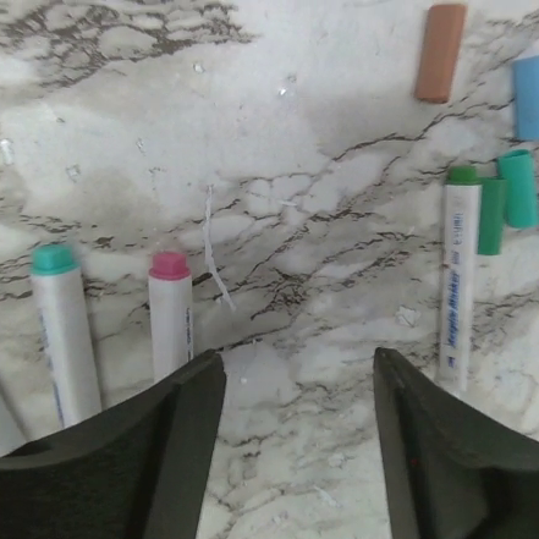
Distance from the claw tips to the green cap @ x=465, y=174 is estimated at 9.7 centimeters.
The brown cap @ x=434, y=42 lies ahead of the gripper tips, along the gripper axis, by 9.1 centimeters.
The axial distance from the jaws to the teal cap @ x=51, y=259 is 1.4 centimeters.
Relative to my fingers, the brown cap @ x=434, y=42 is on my right.
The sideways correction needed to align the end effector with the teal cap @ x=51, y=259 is 6.9 centimeters left.
